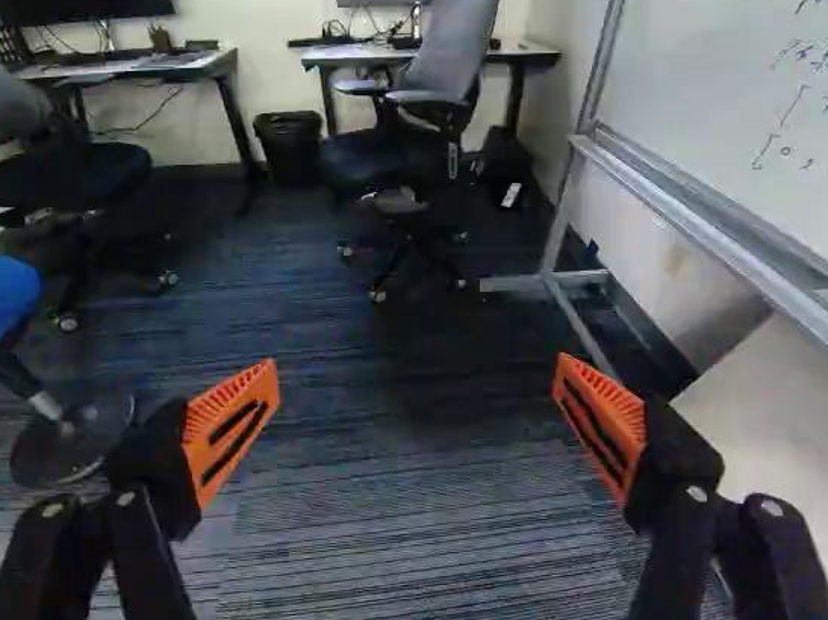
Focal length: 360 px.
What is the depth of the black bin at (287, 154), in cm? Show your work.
True span ≈ 42.8 cm
Endpoints: (287, 112), (287, 185)
Span in pixels = 185 - 112 = 73 px
Distance from the camera = focal length * true span / span in pixels = 360 * 42.8 / 73 = 211.1 cm
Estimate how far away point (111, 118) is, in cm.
219.3
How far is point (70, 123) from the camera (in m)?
1.427
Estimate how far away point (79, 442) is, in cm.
94.9
